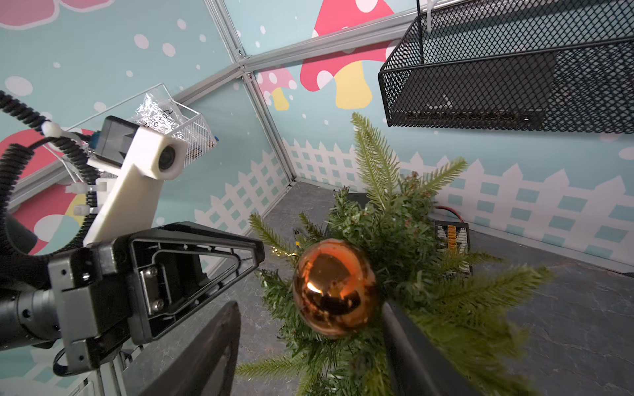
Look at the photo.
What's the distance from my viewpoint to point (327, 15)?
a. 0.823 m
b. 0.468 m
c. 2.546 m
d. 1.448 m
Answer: b.
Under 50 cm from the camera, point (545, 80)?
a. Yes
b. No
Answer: a.
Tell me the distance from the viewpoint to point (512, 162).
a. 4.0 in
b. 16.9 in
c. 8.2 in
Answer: b.
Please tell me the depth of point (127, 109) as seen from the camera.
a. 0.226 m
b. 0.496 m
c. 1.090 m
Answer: b.
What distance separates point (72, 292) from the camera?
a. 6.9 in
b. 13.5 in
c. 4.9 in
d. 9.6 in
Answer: c.
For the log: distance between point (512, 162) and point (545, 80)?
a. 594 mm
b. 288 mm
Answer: b.
